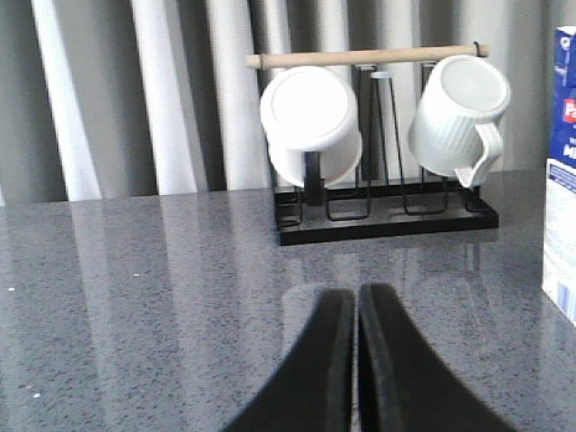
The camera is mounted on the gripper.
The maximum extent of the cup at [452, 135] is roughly 0.12 meters.
